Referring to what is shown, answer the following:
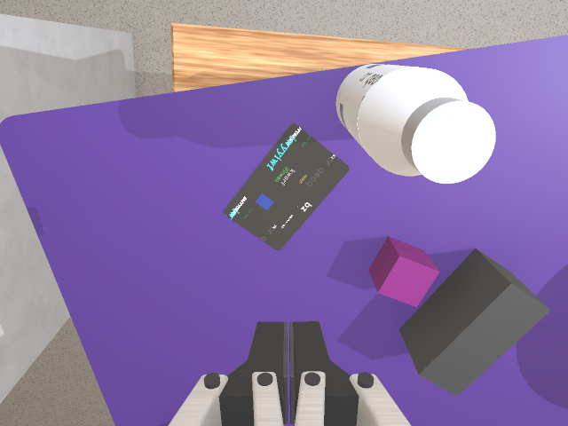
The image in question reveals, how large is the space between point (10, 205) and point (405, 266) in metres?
0.619

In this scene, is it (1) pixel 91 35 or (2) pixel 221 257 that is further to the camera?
(1) pixel 91 35

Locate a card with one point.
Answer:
(286,187)

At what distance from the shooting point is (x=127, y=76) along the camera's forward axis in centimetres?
105.8

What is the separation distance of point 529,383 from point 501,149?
230 millimetres

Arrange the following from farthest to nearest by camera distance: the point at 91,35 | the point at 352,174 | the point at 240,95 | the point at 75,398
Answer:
the point at 75,398
the point at 91,35
the point at 352,174
the point at 240,95

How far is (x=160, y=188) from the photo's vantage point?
0.290m

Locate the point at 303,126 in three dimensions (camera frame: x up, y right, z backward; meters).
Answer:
(0.060, 0.014, -0.274)

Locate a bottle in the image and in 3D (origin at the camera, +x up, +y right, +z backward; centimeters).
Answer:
[415,122], at (3.3, 4.8, -14.2)

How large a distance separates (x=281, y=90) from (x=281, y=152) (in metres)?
0.042

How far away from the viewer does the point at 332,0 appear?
1.044 meters

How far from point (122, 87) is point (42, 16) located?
29.9 cm

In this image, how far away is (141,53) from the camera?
108.9 centimetres

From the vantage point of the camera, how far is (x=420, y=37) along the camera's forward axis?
3.541ft

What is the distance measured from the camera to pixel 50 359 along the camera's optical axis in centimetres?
148.4

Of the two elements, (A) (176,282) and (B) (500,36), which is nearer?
(A) (176,282)

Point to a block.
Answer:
[403,272]

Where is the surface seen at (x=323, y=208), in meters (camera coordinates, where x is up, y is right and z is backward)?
(0.004, 0.030, -0.297)

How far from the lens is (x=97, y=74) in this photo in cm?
88.2

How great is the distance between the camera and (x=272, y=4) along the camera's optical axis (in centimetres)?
104.7
